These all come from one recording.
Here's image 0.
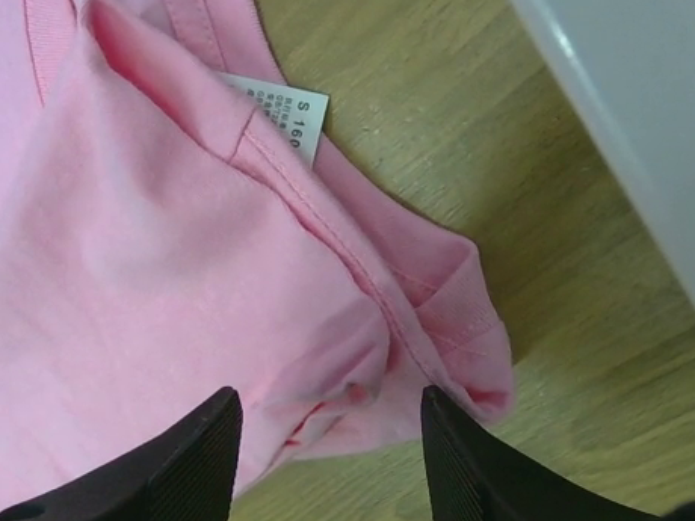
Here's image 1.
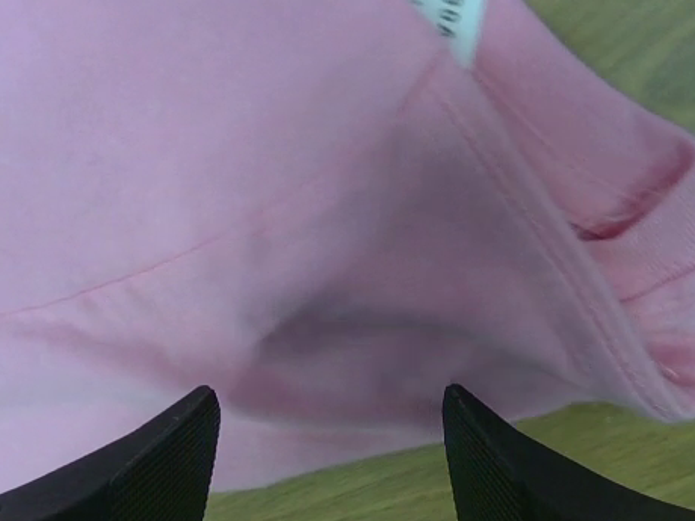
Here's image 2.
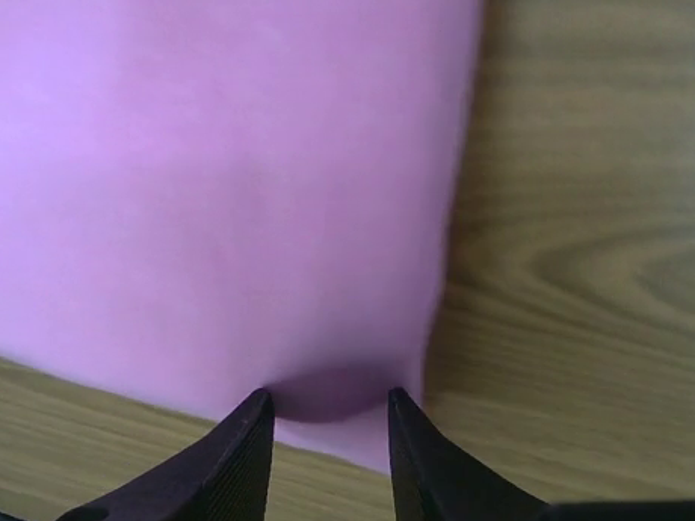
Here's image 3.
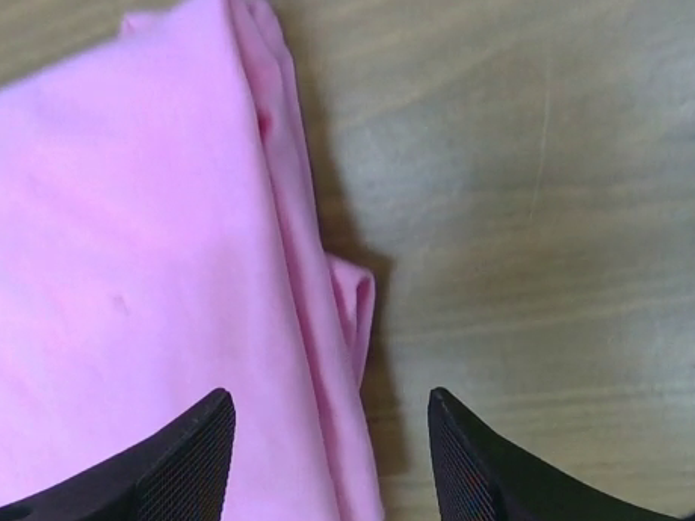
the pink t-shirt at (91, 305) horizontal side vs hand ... left
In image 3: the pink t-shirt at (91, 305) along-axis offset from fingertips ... 2.3 inches
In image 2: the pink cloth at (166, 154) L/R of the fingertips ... left
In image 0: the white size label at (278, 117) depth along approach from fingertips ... 2.5 inches
